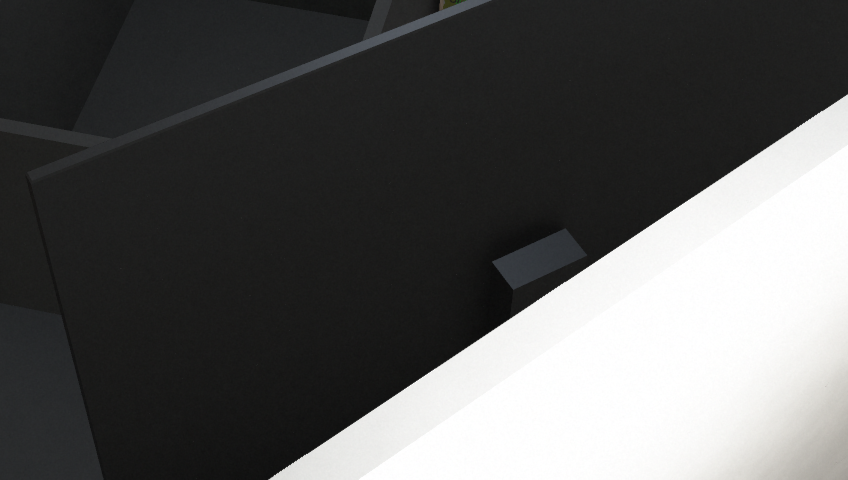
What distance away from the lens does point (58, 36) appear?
1373mm

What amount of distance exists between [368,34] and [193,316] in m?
0.392

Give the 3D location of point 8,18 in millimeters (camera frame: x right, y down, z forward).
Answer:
(-321, -171, 1260)

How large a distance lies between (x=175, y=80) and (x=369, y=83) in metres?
0.689

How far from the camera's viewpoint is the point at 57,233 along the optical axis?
2.593 ft

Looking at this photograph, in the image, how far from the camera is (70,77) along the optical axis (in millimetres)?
1420

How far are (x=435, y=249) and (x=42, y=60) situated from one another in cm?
51.3

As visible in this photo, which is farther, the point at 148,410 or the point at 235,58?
the point at 235,58

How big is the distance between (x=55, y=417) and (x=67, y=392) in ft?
0.079

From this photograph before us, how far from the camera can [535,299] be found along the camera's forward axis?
103.0 centimetres

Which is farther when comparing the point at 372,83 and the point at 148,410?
the point at 148,410

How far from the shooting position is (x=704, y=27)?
959 mm

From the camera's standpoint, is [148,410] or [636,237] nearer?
[636,237]

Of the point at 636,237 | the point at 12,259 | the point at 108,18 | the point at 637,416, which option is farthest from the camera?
the point at 108,18

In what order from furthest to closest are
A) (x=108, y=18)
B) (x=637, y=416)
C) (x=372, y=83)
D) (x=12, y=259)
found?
(x=108, y=18) > (x=12, y=259) > (x=372, y=83) > (x=637, y=416)

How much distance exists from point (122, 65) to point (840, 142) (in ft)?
3.062

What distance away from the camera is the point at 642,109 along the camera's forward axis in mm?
988

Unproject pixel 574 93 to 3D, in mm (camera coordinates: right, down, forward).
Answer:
(86, -84, 937)

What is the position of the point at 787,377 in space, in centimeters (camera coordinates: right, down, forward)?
(19.0, 7.2, 85.4)

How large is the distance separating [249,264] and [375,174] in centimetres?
8.4

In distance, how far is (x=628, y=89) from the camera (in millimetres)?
964

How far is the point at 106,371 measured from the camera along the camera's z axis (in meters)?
0.892

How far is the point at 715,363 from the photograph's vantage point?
0.763 meters
